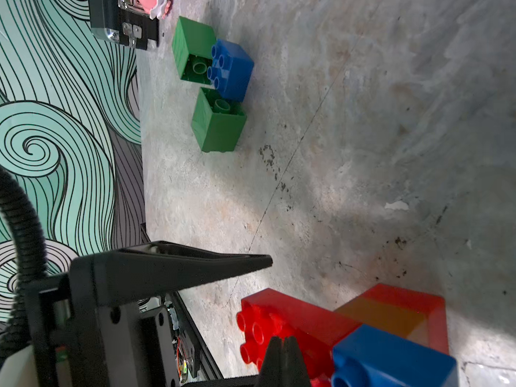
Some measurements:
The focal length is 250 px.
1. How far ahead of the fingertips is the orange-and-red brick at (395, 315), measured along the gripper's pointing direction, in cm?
That'd be 1.1 cm.
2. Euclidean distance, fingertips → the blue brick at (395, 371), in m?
0.042 m, roughly.
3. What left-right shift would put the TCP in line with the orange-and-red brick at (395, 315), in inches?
My estimate is 1.9 in right.
